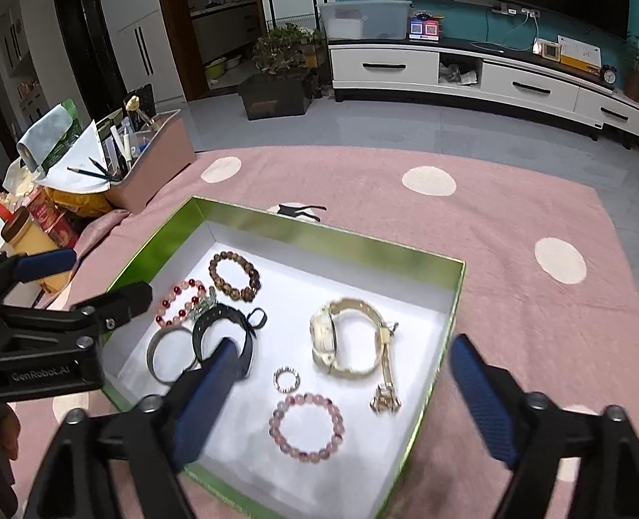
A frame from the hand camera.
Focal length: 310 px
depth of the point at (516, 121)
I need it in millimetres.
1353mm
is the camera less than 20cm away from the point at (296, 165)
Nope
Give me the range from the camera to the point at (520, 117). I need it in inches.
53.6in
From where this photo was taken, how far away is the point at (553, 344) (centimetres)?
21.0cm
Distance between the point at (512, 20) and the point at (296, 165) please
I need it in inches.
72.0in
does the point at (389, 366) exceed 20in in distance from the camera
Nope
